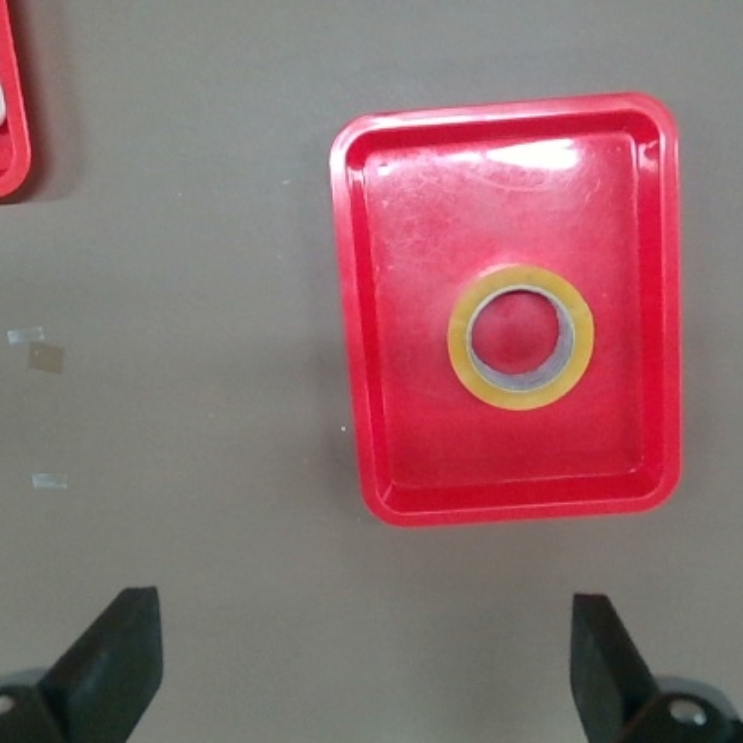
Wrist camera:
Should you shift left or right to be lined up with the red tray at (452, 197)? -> Right, as far as I can tell.
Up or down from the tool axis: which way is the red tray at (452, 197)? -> It's up in the gripper's frame.
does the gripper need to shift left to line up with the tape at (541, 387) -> no
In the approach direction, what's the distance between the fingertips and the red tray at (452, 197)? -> Still 41.8 cm.
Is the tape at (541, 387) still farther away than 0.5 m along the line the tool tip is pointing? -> no
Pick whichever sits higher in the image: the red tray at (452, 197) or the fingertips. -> The red tray at (452, 197) is higher in the image.
